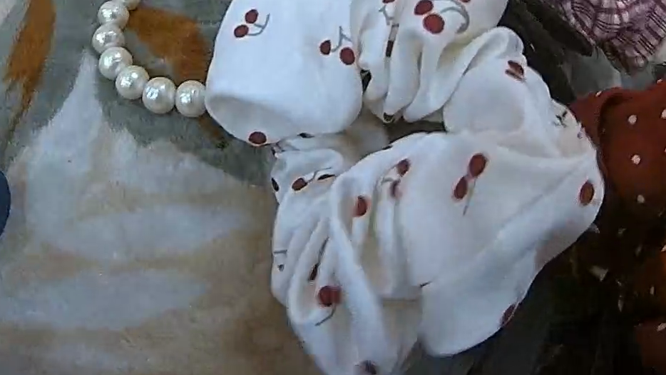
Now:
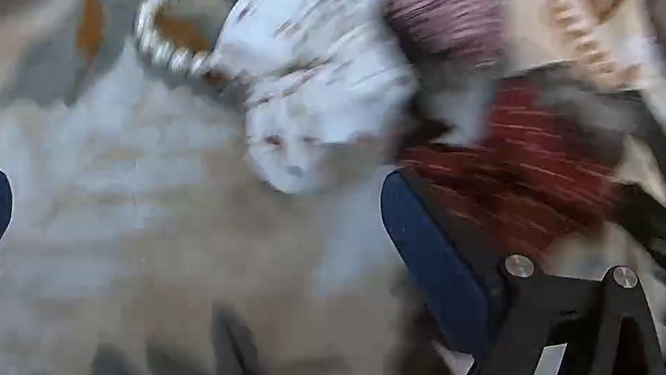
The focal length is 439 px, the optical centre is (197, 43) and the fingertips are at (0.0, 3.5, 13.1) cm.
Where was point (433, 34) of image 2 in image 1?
[596, 15]
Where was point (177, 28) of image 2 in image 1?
[162, 28]
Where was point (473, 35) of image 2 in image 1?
[637, 15]
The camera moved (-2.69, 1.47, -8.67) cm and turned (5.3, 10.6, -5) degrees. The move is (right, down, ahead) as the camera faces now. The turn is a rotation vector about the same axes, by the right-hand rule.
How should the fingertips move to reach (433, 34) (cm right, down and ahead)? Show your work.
Same point in image 1: (596, 15)
Lens distortion: noticeable, but triangulation still works here
Corrected for the turn = (596, 15) rotated by (-5.3, -10.6, 5) degrees = (467, 84)
Shift in y = 84 - 34 = 50 px
Pixels from centre = 84 - 43 = 41 px
Depth = (focal length × move down - pixels from centre × move ahead) / shift = (439 × 1.47 - 41 × (-8.67)) / 50 = (645.33 - (-355.47)) / 50 = 1000.8 / 50 = 20.0 cm
Right of the camera ≈ 11.9 cm
Down from the camera ≈ -0.5 cm
Offset = (right, down, depth) - fingertips = (11.9, -0.5, 20.0) - (0.0, 3.5, 13.1) = (11.9, -4.0, 6.9) cm
Would closing now pinch that exact spot? no
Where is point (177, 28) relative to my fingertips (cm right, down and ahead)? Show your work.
Same point in image 1: (162, 28)
Lens distortion: small
Corrected for the turn = (162, 28) rotated by (-5.3, -10.6, 5) degrees = (78, 62)
Shift in x = 78 - 177 = -99 px
Pixels from centre = 78 - 197 = -119 px
Depth = (focal length × move right - pixels from centre × move ahead) / shift = (439 × (-2.69) - (-119) × (-8.67)) / (-99) = (-1180.91 - 1031.73) / (-99) = -2212.64 / (-99) = 22.3 cm
Right of the camera = (x - centre x) × depth / focal length = (177 - 197) × 22.3 / 439 = -1.0 cm
Down from the camera = (y - centre y) × depth / focal length = (28 - 43) × 22.3 / 439 = -0.8 cm
Offset = (right, down, depth) - fingertips = (-1.0, -0.8, 22.3) - (0.0, 3.5, 13.1) = (-1.0, -4.3, 9.2) cm
Would closing now pinch that exact spot? no
